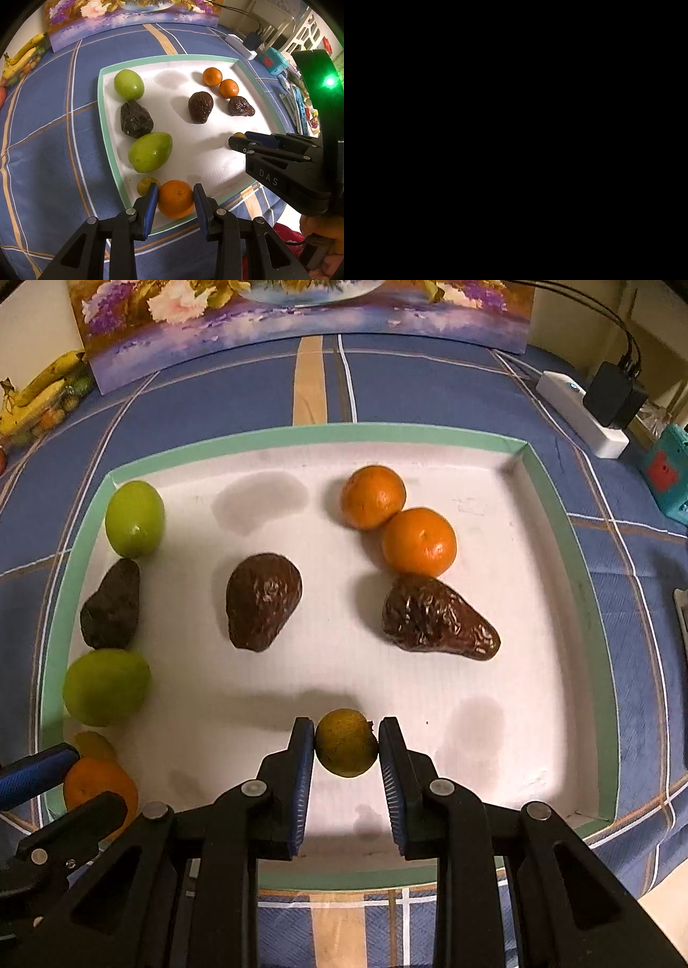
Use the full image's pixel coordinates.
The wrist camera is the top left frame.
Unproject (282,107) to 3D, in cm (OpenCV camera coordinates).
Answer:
(30.4, -12.1, 25.9)

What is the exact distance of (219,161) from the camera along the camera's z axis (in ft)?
0.567

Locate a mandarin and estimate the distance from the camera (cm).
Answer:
(176,199), 10.9 cm

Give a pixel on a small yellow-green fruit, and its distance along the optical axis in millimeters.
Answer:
(144,184), 129 millimeters

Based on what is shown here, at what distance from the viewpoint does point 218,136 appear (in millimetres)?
183

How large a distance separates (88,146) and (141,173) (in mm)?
81

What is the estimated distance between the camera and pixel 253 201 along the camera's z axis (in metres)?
0.167

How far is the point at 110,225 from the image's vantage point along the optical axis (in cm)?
6.5

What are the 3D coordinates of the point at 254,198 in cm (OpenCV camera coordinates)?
(12.5, 7.3, 16.8)

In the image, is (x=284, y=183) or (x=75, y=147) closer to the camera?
(x=284, y=183)

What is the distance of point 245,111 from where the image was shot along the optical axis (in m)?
0.181

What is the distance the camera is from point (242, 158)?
18.2 cm

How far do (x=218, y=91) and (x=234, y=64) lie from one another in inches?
4.55

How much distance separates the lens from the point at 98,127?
155 millimetres

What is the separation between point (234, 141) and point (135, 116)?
0.123 meters

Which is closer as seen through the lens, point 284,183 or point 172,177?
point 284,183

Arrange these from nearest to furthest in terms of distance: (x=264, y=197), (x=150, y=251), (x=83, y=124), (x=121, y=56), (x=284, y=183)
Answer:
(x=284, y=183)
(x=150, y=251)
(x=83, y=124)
(x=264, y=197)
(x=121, y=56)

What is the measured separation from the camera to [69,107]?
15.2cm

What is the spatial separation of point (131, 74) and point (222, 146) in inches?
6.34
